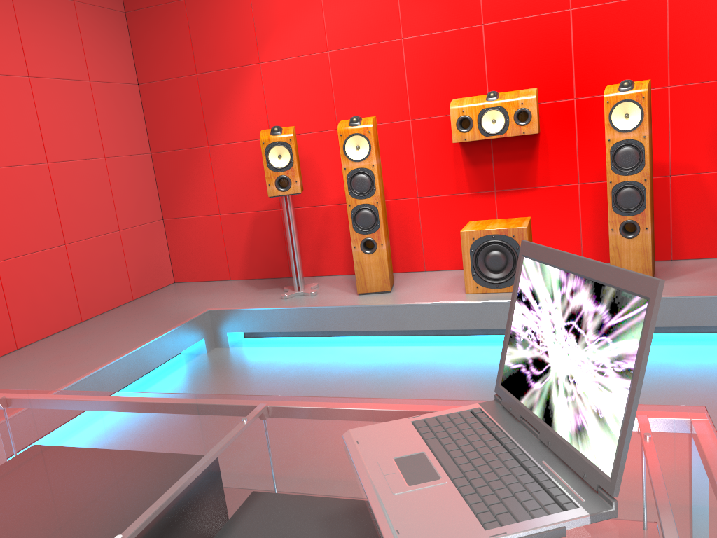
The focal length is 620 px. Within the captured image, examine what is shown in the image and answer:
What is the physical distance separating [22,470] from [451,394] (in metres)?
2.03

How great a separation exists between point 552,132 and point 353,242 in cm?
137

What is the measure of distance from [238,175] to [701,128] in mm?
2955

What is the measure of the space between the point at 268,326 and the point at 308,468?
2849mm

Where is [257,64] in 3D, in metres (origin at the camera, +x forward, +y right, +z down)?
(4.22, -0.69, -1.39)

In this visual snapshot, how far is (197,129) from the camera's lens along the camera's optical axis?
4479mm

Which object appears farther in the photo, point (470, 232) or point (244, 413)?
point (470, 232)

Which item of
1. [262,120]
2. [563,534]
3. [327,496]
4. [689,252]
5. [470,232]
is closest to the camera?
[563,534]

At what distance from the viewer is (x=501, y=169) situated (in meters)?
3.88

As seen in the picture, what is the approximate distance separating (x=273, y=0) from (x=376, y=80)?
0.88 m

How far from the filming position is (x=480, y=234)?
11.1 feet

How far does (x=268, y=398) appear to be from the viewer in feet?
4.01

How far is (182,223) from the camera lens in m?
4.70

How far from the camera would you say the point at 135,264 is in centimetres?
443

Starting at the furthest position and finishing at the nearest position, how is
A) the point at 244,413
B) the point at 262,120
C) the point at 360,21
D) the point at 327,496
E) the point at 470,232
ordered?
the point at 262,120 > the point at 360,21 > the point at 470,232 > the point at 244,413 > the point at 327,496

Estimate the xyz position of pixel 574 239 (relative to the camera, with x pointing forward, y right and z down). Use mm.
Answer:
(3837, 1335, -180)

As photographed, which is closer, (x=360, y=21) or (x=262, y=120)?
(x=360, y=21)

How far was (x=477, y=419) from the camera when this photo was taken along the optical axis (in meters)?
1.02

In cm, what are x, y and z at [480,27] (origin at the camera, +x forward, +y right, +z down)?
(373, 73, -145)

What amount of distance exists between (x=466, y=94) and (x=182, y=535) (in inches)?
136

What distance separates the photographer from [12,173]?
11.4 feet

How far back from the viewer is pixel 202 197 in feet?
15.1

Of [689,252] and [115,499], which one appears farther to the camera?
[689,252]
